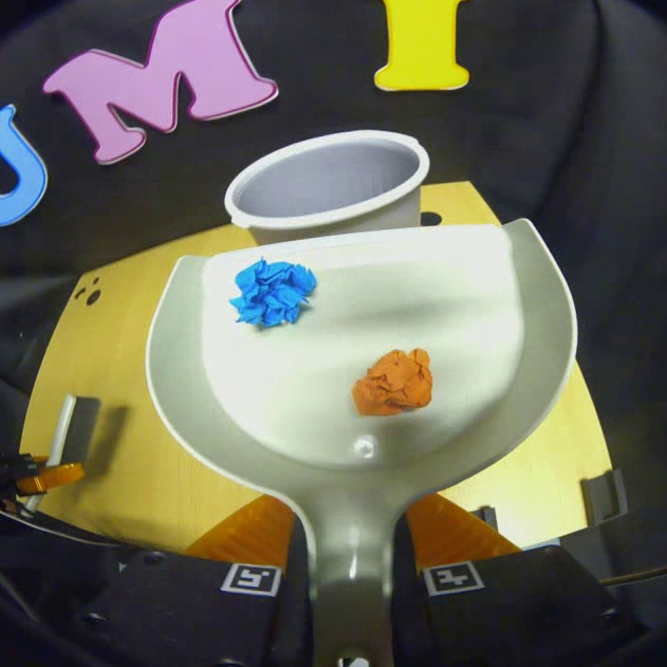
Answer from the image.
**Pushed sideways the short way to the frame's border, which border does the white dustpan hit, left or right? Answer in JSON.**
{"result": "right"}

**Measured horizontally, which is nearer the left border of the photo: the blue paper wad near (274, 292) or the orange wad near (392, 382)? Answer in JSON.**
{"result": "the blue paper wad"}

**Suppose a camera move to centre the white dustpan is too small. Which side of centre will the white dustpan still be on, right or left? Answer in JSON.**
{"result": "right"}

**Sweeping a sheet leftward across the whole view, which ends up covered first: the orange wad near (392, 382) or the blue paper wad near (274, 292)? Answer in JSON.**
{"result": "the orange wad"}

